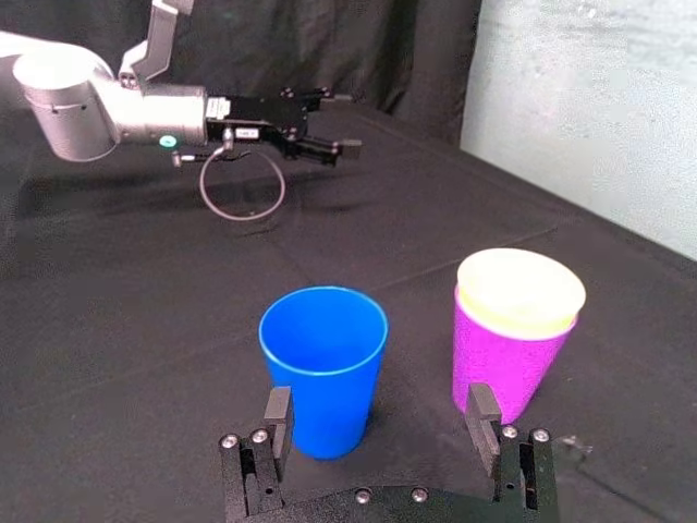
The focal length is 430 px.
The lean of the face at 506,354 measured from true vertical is 7 degrees.
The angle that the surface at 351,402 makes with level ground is 83 degrees.
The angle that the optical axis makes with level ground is 34 degrees.
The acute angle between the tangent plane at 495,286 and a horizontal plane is 2 degrees.
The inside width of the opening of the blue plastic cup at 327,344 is 6.1 centimeters.
